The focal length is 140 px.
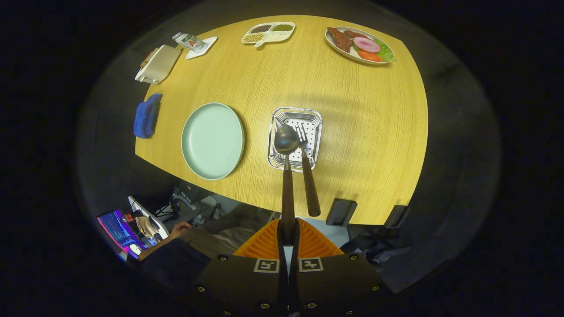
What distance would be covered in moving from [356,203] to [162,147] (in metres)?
0.655

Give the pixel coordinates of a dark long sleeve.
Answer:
(165,255)

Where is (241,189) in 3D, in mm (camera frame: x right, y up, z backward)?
(-113, -74, -353)

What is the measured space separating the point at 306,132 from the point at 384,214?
1.043 ft

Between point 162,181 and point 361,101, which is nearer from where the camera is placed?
point 361,101

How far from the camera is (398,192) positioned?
0.280 m

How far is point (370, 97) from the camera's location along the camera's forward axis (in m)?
0.261

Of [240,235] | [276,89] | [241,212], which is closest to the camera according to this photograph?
[276,89]

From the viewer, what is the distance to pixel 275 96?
0.300 metres

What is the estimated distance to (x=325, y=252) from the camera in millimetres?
81

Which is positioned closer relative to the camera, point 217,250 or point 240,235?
point 217,250

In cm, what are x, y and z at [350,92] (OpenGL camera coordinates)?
(14.7, 18.8, -26.9)

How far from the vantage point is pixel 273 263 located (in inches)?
2.53

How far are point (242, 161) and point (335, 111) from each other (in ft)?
0.833

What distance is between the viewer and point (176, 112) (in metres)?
0.355

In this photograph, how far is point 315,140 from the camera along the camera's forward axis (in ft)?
0.942

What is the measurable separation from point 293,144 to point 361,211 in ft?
0.854

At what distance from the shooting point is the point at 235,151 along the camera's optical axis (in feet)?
1.085
